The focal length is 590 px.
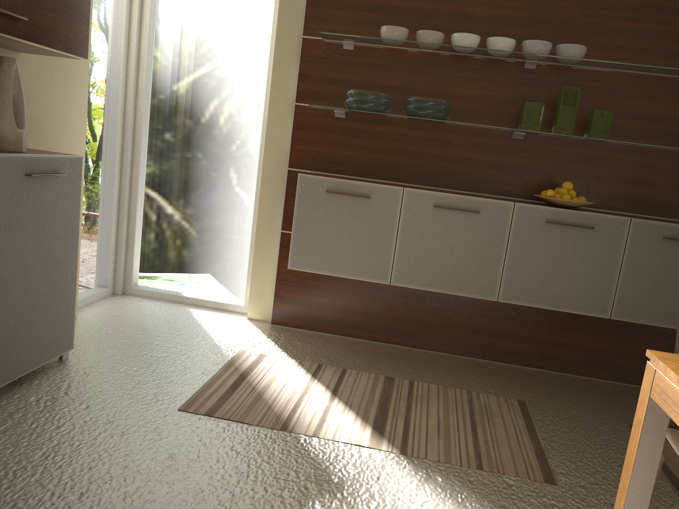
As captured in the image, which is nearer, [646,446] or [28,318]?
[646,446]

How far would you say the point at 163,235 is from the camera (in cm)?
411

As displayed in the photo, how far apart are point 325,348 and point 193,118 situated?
70.1 inches

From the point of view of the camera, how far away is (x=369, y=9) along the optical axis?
353cm

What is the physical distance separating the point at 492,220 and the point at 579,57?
1004 mm

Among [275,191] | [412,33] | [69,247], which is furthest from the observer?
[275,191]

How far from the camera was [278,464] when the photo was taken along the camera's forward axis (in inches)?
87.7

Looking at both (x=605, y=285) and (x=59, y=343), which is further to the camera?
(x=605, y=285)

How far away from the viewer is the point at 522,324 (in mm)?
3681

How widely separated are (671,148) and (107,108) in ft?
11.0

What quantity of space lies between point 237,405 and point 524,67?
249cm

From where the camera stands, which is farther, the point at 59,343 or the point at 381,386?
the point at 381,386

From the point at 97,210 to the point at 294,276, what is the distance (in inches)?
53.3

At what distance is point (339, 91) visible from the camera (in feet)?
11.9

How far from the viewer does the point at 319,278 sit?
383 centimetres

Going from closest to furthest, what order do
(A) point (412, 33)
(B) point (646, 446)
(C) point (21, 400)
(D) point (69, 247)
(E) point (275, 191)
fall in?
(B) point (646, 446), (C) point (21, 400), (D) point (69, 247), (A) point (412, 33), (E) point (275, 191)

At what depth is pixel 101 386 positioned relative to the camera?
2701 millimetres

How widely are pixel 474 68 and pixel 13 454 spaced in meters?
3.02

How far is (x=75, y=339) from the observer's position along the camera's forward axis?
323 cm

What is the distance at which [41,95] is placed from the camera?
295 cm

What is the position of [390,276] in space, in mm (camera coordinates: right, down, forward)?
(294, 129, 3411)

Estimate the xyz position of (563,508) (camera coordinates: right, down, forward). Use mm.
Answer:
(831, 942, 2178)

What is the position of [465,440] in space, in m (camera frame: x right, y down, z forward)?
(0.56, 0.83, 2.62)
